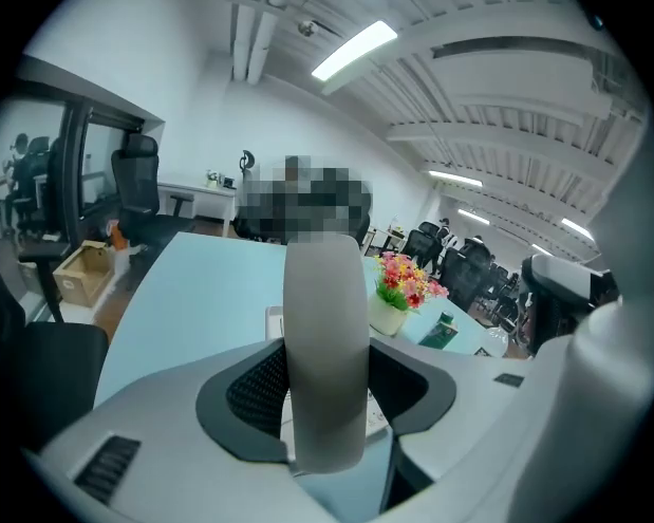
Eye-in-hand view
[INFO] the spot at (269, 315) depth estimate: 30 centimetres
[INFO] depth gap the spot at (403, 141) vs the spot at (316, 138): 95 centimetres
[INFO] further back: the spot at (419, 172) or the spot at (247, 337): the spot at (419, 172)
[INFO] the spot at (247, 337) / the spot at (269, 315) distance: 9 centimetres
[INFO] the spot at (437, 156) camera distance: 388 centimetres
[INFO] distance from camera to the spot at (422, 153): 419 centimetres
